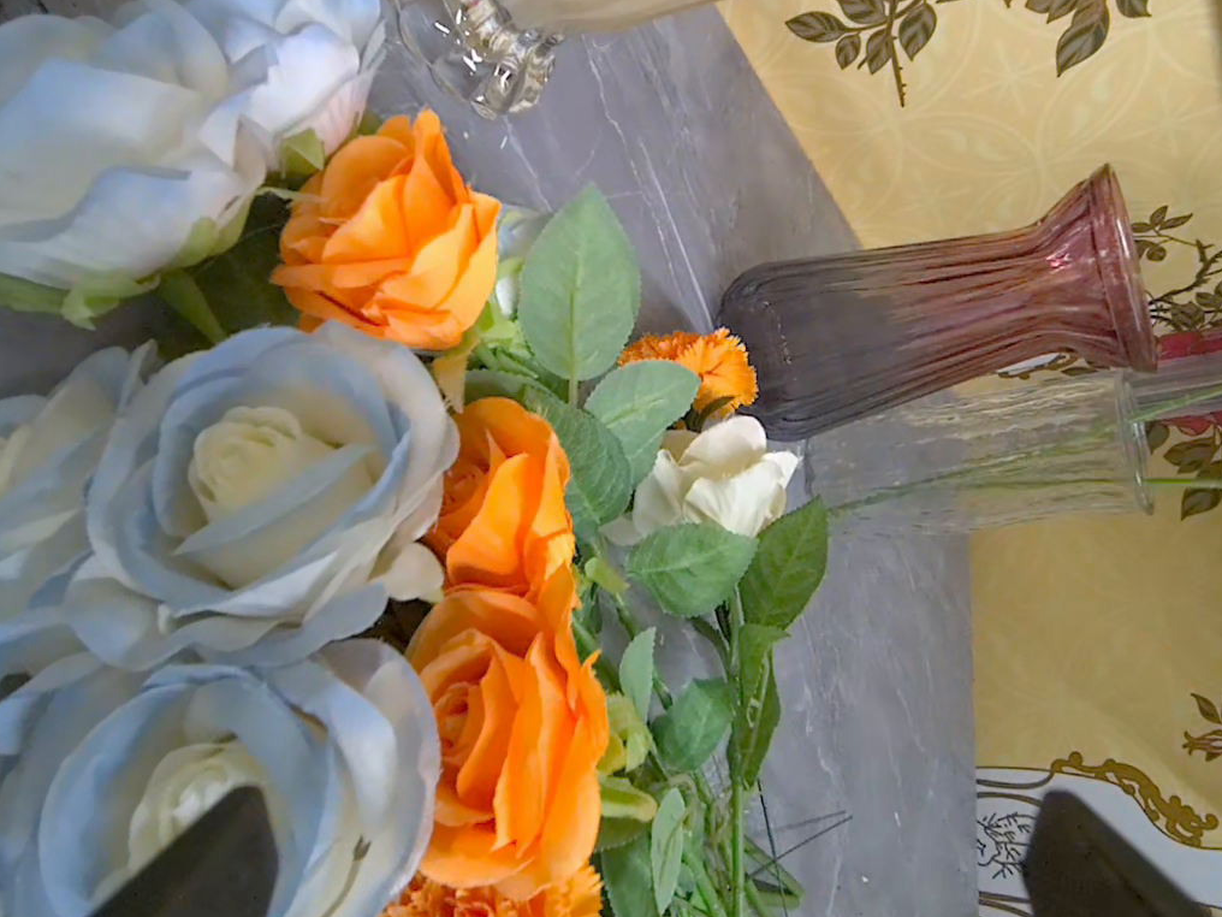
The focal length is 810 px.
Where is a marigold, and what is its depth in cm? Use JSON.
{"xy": [724, 347], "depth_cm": 40.0}
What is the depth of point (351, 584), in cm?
17.2
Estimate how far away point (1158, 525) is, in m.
0.803
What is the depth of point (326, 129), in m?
0.226
